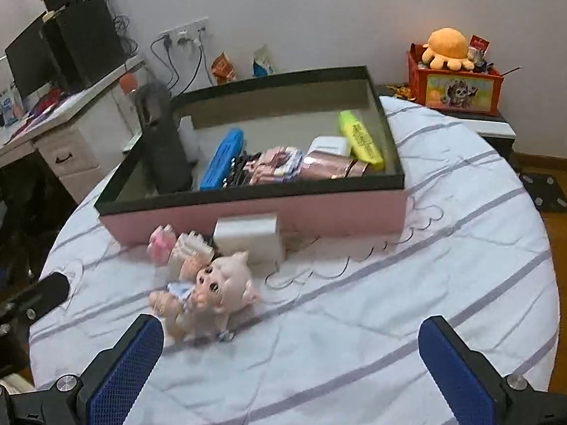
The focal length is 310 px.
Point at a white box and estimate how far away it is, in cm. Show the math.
Pixel: (251, 237)
Edges: (214, 243), (280, 238)
Span in the image = sqrt((280 - 214)^2 + (243 - 238)^2) = 66 px
Actual span ≈ 5.2 cm
Depth = focal length * actual span / span in the image = 310 * 5.2 / 66 = 24.4 cm
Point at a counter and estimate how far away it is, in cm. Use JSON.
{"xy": [345, 413], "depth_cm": 15.8}
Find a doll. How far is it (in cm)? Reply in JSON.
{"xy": [211, 294], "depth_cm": 20.1}
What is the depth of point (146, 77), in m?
1.182
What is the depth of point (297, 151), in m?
0.294
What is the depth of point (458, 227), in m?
0.230
